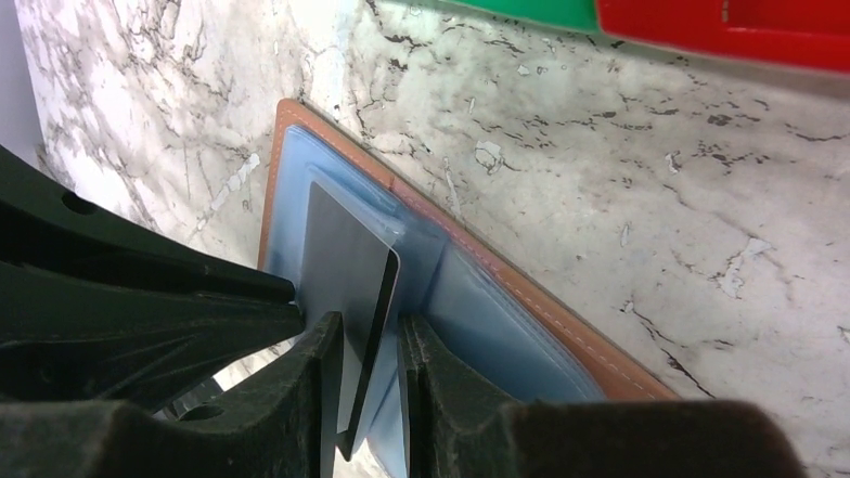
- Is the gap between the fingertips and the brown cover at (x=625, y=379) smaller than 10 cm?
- Yes
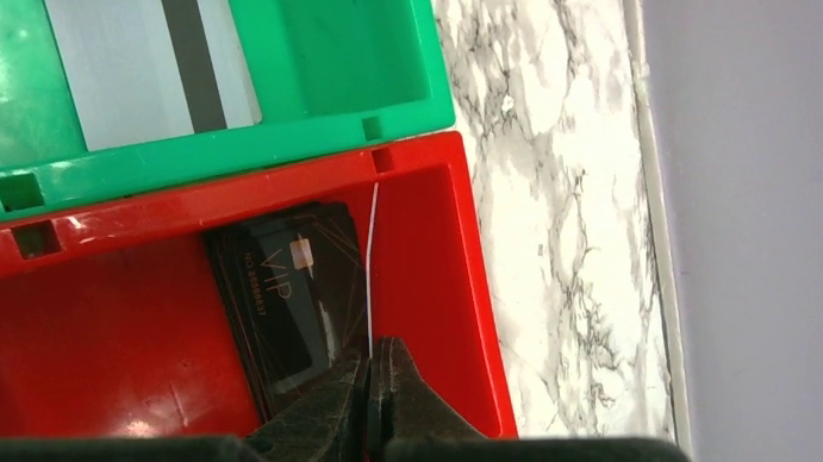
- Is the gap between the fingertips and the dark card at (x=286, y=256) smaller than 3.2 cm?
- No
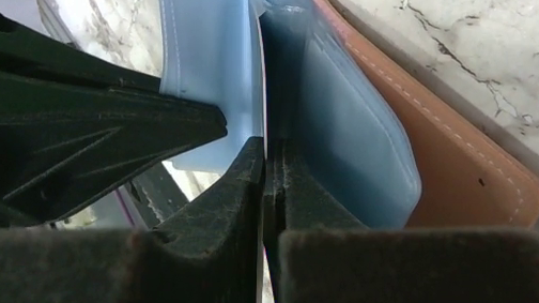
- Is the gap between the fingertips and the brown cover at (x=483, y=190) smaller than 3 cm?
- No
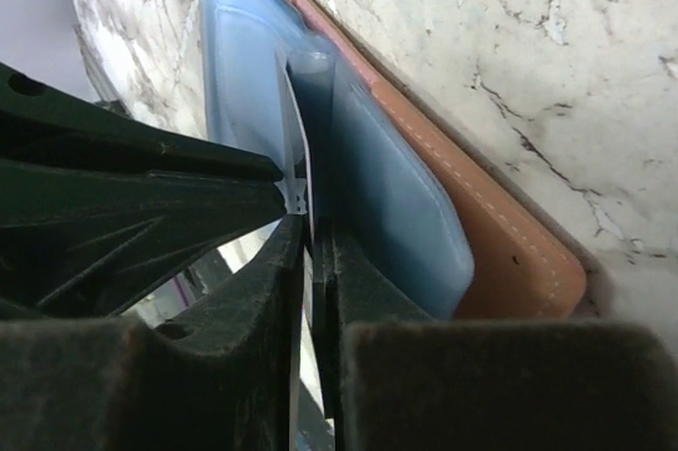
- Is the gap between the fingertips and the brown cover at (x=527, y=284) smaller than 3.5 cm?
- No
